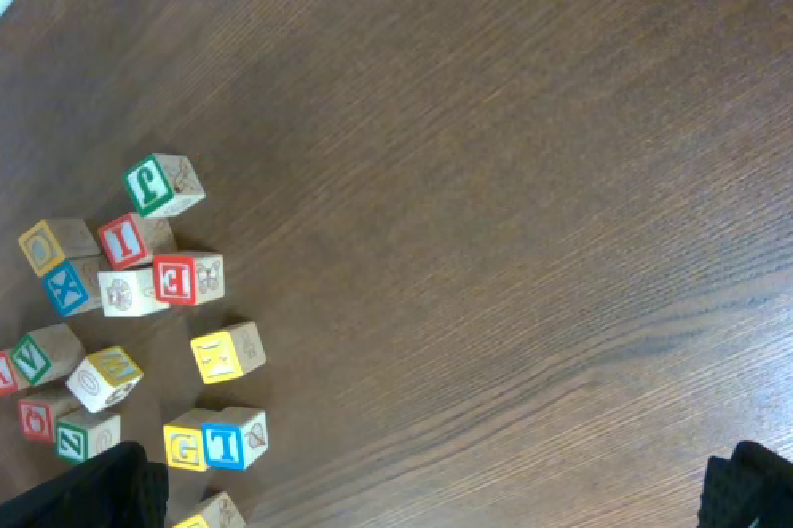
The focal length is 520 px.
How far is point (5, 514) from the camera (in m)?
0.062
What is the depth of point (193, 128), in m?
0.338
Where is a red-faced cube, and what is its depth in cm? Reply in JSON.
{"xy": [190, 270], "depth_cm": 32.1}
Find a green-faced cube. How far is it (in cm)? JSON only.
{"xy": [165, 189], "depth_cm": 31.5}
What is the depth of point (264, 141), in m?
0.326
